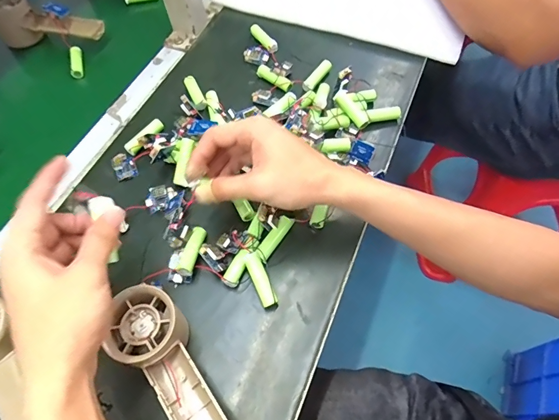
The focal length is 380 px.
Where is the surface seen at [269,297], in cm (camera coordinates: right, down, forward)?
(-0.9, 7.8, 33.5)

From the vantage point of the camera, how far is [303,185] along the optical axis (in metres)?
0.302

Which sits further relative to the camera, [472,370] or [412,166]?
[472,370]

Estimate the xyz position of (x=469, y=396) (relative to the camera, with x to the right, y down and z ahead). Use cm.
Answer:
(23.3, 22.9, 46.7)

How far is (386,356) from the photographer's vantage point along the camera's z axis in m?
1.137

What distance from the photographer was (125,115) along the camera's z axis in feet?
1.531

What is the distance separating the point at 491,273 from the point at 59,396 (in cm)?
33.3

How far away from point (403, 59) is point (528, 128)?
1.071 feet

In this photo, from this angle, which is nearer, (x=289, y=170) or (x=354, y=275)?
(x=289, y=170)

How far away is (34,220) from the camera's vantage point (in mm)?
250

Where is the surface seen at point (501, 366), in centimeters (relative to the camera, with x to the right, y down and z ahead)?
(63.4, 44.5, 108.2)

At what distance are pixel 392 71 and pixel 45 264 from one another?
1.460 feet

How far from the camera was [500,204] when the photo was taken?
90.5 centimetres

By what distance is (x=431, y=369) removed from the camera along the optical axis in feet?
3.706

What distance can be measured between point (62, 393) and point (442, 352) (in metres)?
1.145

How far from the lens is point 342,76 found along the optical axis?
45.3 cm

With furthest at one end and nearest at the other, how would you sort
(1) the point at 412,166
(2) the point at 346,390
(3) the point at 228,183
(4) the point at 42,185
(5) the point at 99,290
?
(1) the point at 412,166, (2) the point at 346,390, (3) the point at 228,183, (4) the point at 42,185, (5) the point at 99,290

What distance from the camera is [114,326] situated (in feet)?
0.958

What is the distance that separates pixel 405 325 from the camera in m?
1.127

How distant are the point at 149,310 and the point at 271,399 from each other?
122 mm

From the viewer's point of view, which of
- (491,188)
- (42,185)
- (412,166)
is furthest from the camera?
(412,166)

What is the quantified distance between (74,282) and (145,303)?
0.080 meters

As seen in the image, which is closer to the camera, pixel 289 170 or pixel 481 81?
pixel 289 170
